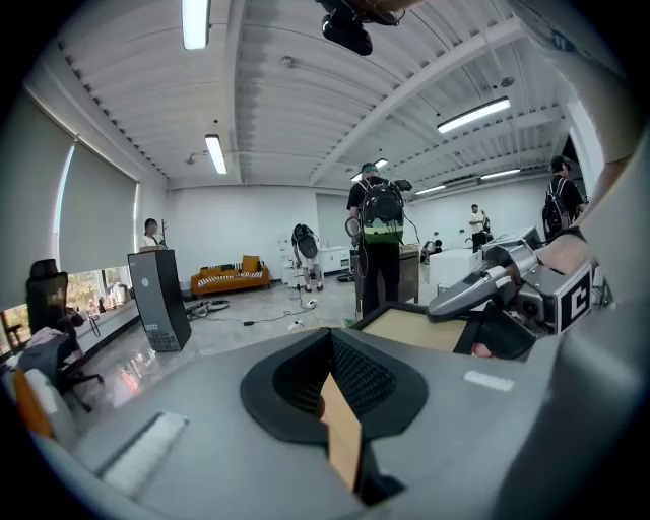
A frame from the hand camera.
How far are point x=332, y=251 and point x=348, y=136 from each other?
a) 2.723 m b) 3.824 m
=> a
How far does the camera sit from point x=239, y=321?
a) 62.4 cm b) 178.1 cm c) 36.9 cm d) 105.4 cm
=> b
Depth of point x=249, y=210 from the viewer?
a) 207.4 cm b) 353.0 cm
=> b
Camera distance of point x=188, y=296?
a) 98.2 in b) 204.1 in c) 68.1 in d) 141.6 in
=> a
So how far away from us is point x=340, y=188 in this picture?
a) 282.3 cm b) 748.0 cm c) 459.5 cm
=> c
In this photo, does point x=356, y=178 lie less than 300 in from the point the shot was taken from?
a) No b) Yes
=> b
